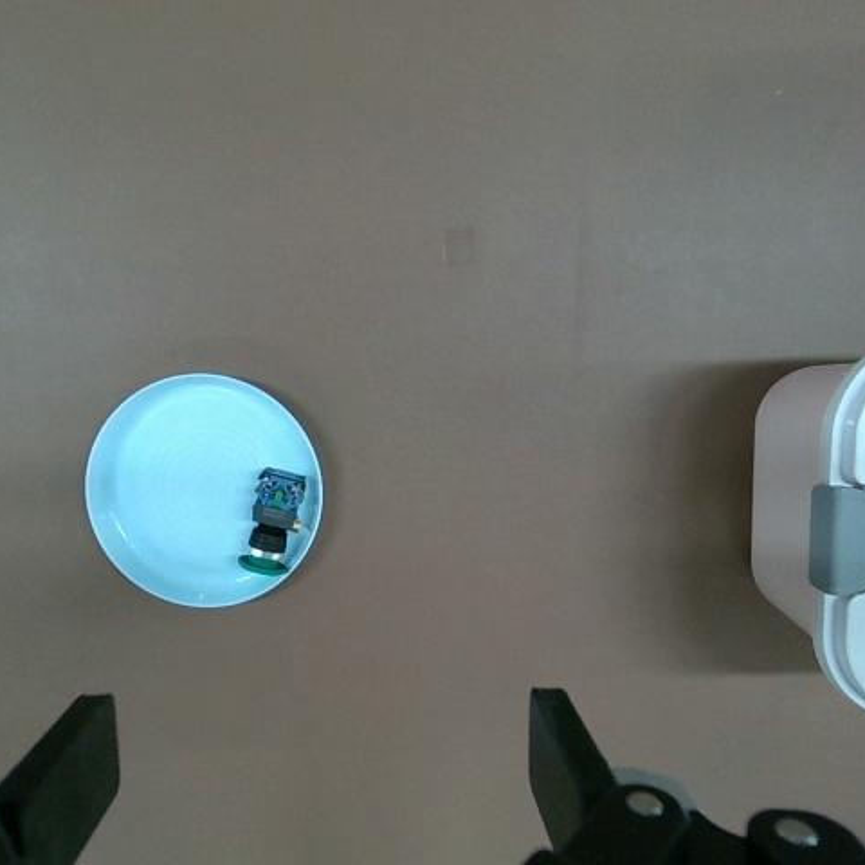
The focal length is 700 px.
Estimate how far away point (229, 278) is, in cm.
54.0
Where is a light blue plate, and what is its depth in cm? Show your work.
Pixel: (179, 455)
Opposite edges: (122, 571), (284, 409)
Size in the image = √((284 - 122)² + (571 - 409)²) = 229 px
Actual size ≈ 18.4 cm
Distance = focal length × actual size / size in the image = 700 × 18.4 / 229 = 56.2 cm
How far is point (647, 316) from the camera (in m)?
0.538
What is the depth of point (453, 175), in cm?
52.8
